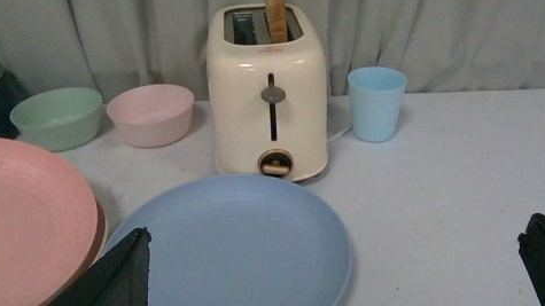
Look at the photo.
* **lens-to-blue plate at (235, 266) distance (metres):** 0.432
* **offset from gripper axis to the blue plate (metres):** 0.051 to the left; 0.260 down
